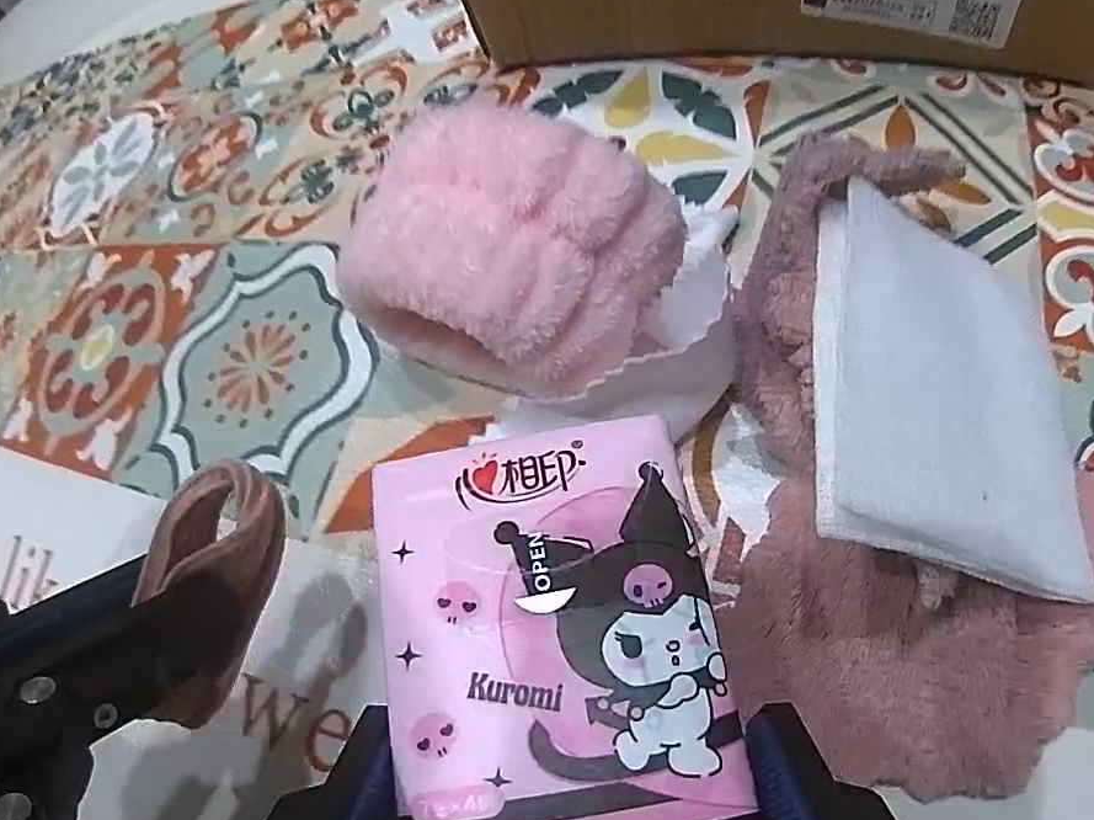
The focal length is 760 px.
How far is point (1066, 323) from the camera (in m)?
0.170
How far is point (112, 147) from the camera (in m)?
0.307
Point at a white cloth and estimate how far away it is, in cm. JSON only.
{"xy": [934, 400], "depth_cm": 13.5}
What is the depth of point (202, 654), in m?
0.134
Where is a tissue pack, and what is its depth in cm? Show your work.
Location: (558, 644)
Edge pixels: (385, 680), (718, 627)
Size in pixels = √((718 - 385)² + (680 - 627)²) = 337 px
Real size ≈ 4.8 cm
Depth = focal length × real size / size in pixels = 760 × 4.8 / 337 = 10.8 cm
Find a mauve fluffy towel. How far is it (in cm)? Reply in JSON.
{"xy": [911, 658], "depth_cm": 14.6}
